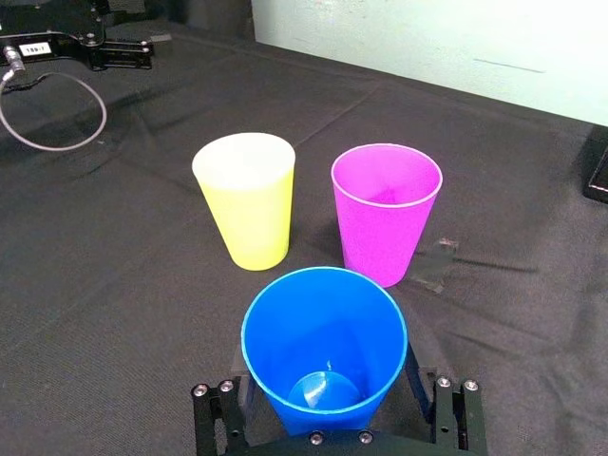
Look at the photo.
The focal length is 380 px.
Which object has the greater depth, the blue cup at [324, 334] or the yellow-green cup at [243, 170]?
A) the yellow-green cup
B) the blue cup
A
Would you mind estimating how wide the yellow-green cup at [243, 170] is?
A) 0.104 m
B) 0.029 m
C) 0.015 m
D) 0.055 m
D
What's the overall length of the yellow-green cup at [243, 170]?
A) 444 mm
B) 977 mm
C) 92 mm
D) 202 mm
C
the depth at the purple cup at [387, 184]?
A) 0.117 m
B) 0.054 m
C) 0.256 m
C
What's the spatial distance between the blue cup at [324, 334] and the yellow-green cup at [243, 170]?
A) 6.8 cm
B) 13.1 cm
B
